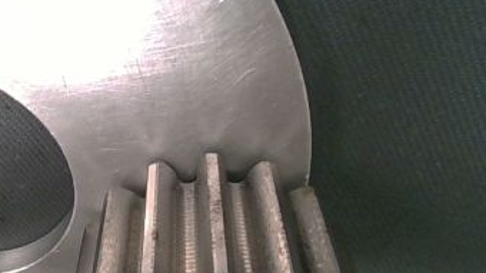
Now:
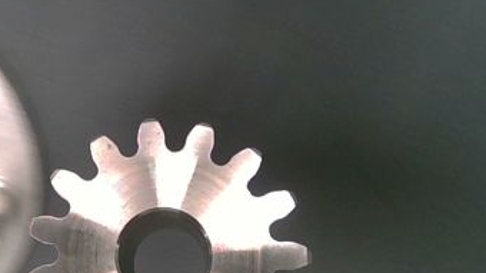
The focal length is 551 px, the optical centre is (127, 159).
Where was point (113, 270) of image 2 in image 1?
moved
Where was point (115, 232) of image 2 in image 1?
moved
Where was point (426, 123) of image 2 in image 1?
out of view
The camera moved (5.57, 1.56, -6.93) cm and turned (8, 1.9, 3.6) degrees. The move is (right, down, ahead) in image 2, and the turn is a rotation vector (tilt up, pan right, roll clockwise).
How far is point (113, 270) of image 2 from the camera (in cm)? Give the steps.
Match in image 1: it moved, so can't triangulate
Depth by eye ≈ 9.1 cm
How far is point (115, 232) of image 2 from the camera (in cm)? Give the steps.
Match in image 1: it moved, so can't triangulate
Depth by eye ≈ 9.1 cm
